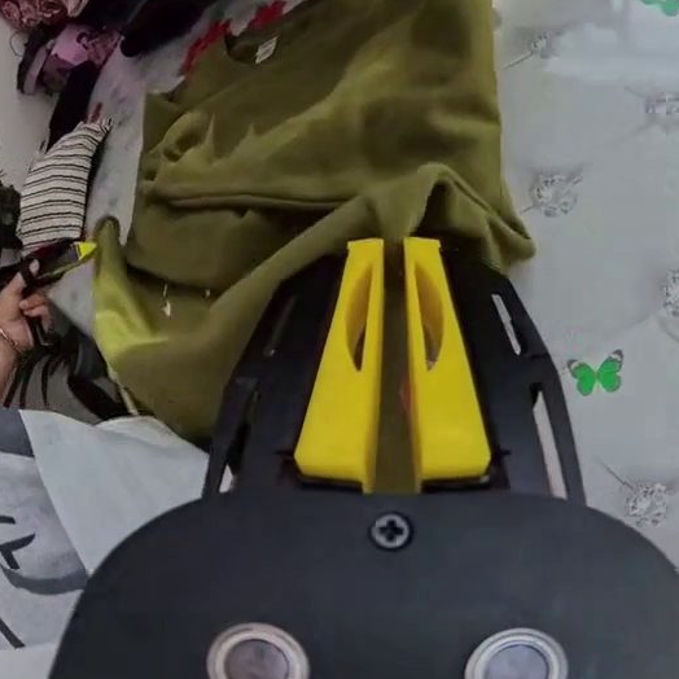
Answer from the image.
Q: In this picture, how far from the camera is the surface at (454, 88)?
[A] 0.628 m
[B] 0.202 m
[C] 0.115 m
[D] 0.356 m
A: [B] 0.202 m
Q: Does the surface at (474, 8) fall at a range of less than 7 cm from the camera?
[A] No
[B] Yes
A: [A] No
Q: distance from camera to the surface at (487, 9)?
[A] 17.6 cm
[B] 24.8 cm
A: [A] 17.6 cm
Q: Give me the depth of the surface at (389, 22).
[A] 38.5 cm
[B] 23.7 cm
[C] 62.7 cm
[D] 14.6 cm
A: [B] 23.7 cm
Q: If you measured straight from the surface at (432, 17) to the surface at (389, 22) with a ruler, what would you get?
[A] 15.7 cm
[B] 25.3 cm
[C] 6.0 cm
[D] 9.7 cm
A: [C] 6.0 cm
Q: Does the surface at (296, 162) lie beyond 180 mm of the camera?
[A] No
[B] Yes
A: [B] Yes
